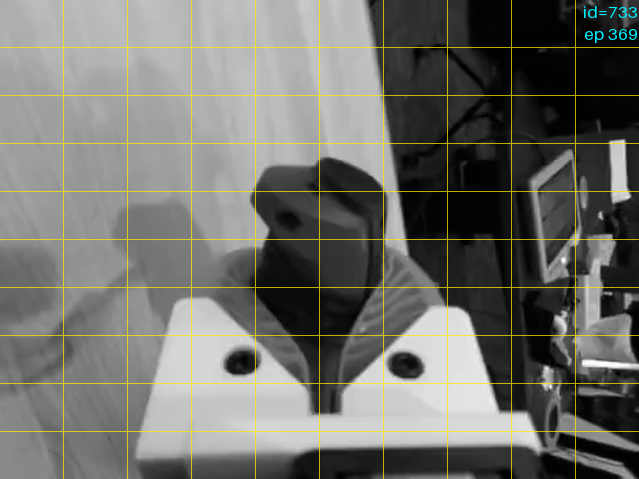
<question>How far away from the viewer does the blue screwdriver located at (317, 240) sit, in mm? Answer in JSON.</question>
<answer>{"result_mm": 160}</answer>
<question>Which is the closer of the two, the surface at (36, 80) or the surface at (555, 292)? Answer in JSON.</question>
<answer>{"result": "surface at (36, 80)"}</answer>
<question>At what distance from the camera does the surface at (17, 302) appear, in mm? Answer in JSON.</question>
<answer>{"result_mm": 199}</answer>
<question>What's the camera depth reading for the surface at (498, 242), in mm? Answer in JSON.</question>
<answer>{"result_mm": 1028}</answer>
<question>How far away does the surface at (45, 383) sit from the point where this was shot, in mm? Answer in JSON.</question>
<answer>{"result_mm": 208}</answer>
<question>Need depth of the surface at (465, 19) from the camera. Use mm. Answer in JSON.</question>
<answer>{"result_mm": 2503}</answer>
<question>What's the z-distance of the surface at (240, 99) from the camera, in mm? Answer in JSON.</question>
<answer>{"result_mm": 293}</answer>
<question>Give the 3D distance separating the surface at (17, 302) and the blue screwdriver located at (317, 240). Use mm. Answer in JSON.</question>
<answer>{"result_mm": 133}</answer>
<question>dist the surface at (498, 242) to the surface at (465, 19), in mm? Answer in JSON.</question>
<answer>{"result_mm": 1903}</answer>
